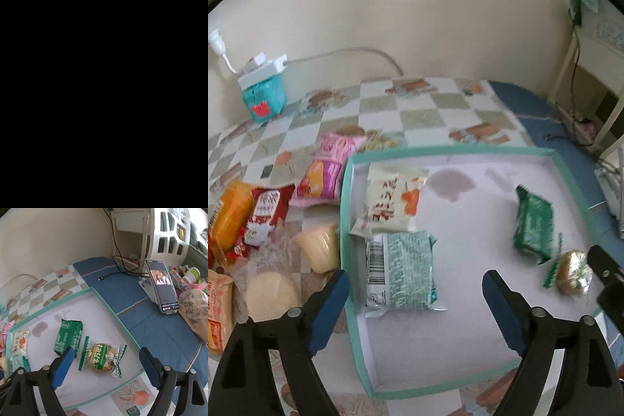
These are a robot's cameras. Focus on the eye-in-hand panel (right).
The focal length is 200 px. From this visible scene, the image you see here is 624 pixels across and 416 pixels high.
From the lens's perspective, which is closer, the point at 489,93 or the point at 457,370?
the point at 457,370

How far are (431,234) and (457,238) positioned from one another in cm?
2.7

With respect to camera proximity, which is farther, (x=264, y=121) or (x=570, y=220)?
(x=264, y=121)

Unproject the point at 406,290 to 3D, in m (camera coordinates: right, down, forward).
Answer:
(-0.008, 0.062, 0.138)

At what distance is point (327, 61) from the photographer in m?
0.31

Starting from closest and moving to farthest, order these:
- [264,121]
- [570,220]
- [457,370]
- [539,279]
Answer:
[457,370]
[539,279]
[570,220]
[264,121]

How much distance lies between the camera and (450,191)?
0.22 meters

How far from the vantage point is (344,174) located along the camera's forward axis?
0.643 ft

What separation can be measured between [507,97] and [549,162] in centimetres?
22.1

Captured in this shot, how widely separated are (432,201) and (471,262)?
0.08 metres

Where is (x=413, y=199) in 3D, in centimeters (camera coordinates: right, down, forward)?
(-0.2, -0.8, 18.9)

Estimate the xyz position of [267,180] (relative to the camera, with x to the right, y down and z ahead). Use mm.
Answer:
(-213, -43, 222)

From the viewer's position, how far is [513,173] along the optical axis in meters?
0.24

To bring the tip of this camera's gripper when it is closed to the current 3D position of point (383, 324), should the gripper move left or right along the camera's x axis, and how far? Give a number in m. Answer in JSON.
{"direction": "left", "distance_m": 0.028}

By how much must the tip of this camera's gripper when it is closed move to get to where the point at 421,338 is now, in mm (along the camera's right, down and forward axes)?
(6, 71, 15)

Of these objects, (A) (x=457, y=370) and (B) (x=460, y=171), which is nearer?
(A) (x=457, y=370)

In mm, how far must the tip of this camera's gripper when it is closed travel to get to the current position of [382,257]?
31

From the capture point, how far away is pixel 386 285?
5.42 inches

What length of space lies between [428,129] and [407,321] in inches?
10.02

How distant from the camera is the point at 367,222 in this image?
0.18m

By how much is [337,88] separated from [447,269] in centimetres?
42.0

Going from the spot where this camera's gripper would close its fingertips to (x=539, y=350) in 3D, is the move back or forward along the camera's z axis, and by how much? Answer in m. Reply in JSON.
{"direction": "back", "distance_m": 0.084}

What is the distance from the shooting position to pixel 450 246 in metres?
0.19

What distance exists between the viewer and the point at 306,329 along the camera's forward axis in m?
0.06

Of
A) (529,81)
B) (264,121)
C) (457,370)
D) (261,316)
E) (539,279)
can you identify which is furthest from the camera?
(529,81)

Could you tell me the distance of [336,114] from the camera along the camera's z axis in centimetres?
29.9

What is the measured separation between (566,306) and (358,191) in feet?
0.89
